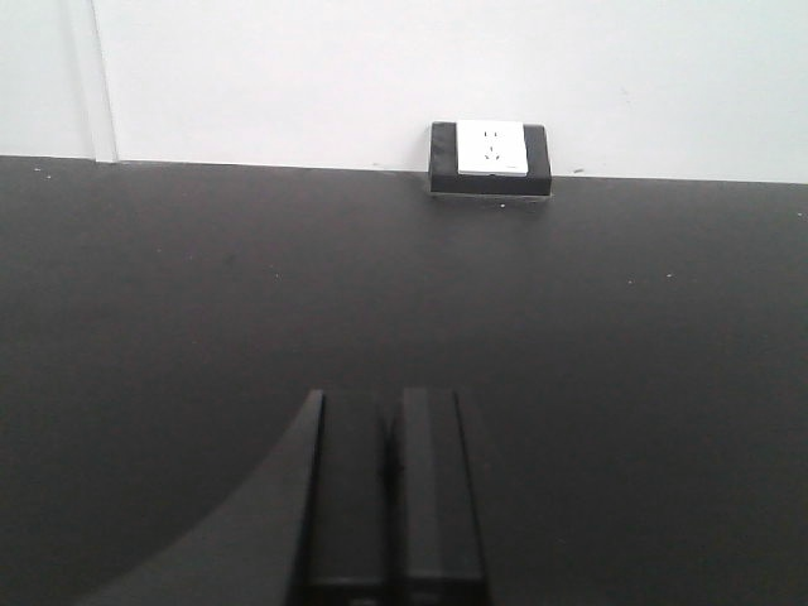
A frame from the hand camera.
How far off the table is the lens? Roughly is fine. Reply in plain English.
The camera is 25 centimetres above the table.

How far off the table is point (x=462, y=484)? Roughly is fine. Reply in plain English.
Point (x=462, y=484) is 19 centimetres above the table.

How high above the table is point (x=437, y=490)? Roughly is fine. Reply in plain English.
Measured up from the table, point (x=437, y=490) is at 19 centimetres.

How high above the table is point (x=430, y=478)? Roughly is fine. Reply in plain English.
Relative to the table, the height of point (x=430, y=478) is 19 centimetres.

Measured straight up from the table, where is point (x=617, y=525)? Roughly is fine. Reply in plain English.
Measured up from the table, point (x=617, y=525) is at 0 centimetres.

